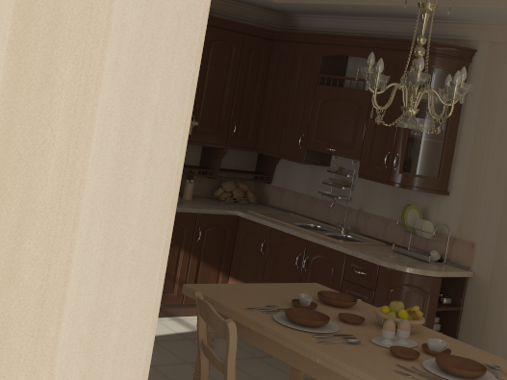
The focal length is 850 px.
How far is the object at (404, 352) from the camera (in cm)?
353.5
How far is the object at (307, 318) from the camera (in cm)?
380.3
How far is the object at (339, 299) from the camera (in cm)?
429.2
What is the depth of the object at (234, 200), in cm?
717.4
